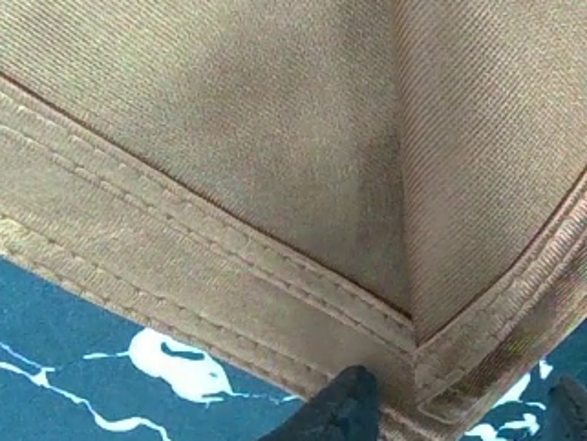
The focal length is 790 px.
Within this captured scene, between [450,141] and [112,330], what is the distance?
0.070 m

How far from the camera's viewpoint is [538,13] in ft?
0.353

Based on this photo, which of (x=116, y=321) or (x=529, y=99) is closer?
(x=529, y=99)

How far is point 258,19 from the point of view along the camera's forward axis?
11.7cm

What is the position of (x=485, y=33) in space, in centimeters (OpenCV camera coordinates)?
(2.7, -2.6, 10.8)

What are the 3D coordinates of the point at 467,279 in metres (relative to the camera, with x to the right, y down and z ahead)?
(0.027, 0.009, 0.121)

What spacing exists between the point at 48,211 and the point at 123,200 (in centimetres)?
1.1

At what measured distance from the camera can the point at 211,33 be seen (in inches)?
4.66

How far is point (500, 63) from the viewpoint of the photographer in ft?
0.360

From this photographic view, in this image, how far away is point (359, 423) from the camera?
4.97 inches

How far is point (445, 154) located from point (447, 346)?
0.032 m

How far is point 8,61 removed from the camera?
121mm

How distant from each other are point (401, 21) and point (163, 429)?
0.092m

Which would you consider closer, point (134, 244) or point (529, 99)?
point (529, 99)

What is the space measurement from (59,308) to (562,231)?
0.281 ft

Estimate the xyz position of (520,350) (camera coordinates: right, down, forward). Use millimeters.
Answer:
(40, 23, 134)

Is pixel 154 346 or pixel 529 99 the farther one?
pixel 154 346

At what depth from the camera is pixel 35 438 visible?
16.0 cm

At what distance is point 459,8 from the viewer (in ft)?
0.353

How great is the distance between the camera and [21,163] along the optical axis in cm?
12.8

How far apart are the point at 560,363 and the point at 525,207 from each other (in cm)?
4.9
